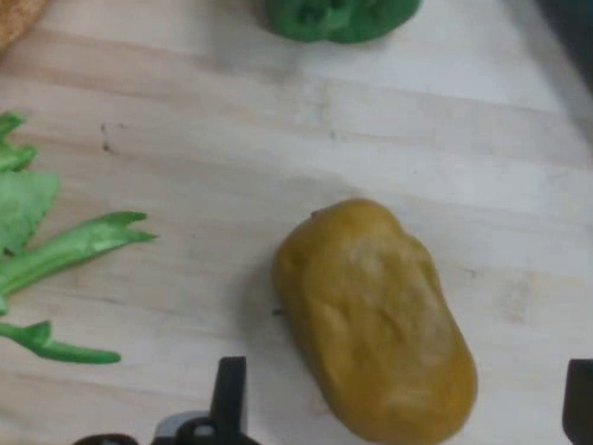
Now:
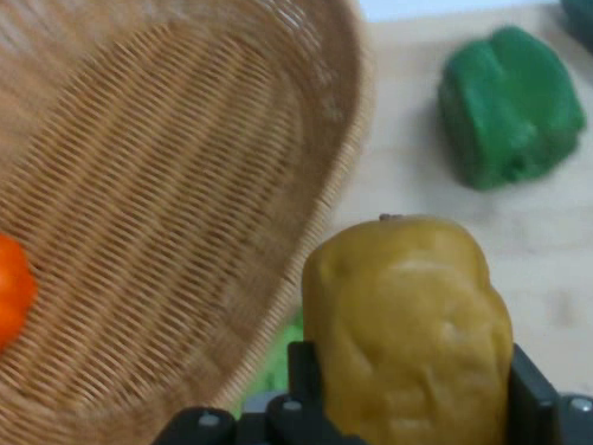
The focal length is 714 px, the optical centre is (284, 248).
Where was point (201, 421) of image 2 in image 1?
on the gripper
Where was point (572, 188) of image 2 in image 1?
[403, 67]
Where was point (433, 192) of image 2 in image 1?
[224, 26]
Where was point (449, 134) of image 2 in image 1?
out of view
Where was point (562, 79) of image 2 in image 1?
out of view
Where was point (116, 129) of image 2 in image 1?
out of view
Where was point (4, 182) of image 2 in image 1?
out of view
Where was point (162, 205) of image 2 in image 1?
out of view
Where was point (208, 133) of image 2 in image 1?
out of view
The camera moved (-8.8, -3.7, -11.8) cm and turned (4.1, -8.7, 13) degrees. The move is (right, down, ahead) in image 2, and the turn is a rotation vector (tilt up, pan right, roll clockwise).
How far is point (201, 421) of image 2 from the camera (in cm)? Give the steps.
Match in image 1: it moves with the camera, so can't triangulate
Depth ≈ 13.1 cm
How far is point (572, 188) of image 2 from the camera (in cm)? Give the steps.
Match in image 1: (403, 67)
Lens distortion: small
Without the rotation = (403, 67) rotated by (-4.1, 8.7, -13) degrees = (475, 80)
Disparity in y = 80 − 188 = -108 px
Pixels from centre = 80 − 248 = -168 px
Depth = (focal length × move down − pixels from centre × move ahead) ÷ disparity = (714 × (-3.7) − (-168) × (-11.8)) ÷ (-108) = (-2641.8 − 1982.4) ÷ (-108) = -4624.2 ÷ (-108) = 42.8 cm
